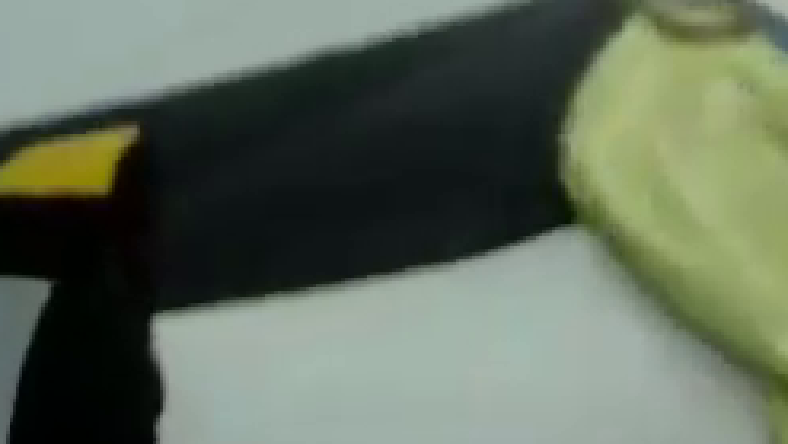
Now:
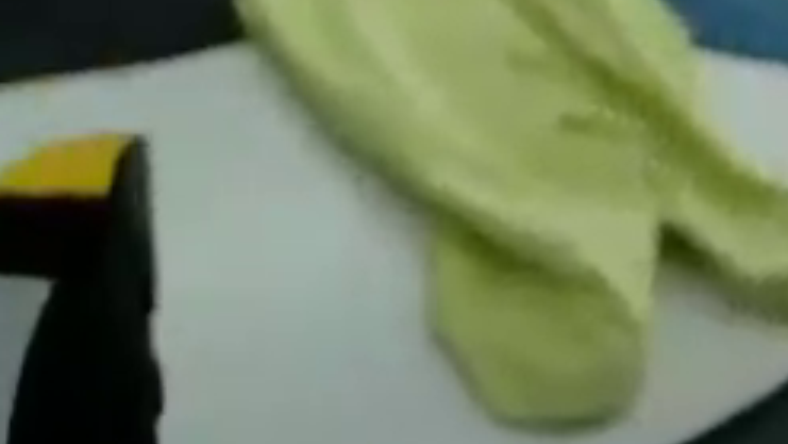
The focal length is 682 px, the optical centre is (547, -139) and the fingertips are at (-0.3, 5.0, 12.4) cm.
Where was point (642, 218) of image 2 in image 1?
out of view
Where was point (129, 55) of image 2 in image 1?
[468, 245]
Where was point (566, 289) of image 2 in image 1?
out of view
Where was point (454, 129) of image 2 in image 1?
[785, 298]
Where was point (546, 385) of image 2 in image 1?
out of view
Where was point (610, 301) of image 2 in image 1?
out of view
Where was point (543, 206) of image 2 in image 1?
out of view
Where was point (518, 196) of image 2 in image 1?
out of view
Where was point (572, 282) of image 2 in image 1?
out of view
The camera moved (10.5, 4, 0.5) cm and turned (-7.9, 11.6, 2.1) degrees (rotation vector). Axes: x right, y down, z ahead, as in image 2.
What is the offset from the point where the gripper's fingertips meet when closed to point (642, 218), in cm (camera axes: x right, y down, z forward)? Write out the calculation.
In image 1: out of view, so can't triangulate
Estimated depth ≈ 28.1 cm
Right of the camera ≈ 4.4 cm
Down from the camera ≈ 16.4 cm
From the fingertips = (right, down, depth) - fingertips = (4.4, 16.4, 28.1) - (-0.3, 5.0, 12.4) = (4.7, 11.4, 15.7) cm
Between the fingers? no
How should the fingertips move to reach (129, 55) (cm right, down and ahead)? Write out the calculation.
In image 1: (468, 245)
Lens distortion: too large to triangulate
Estimated depth ≈ 25.5 cm
Right of the camera ≈ -18.8 cm
Down from the camera ≈ 8.7 cm
From the fingertips = (right, down, depth) - fingertips = (-18.8, 8.7, 25.5) - (-0.3, 5.0, 12.4) = (-18.5, 3.7, 13.1) cm
Between the fingers? no
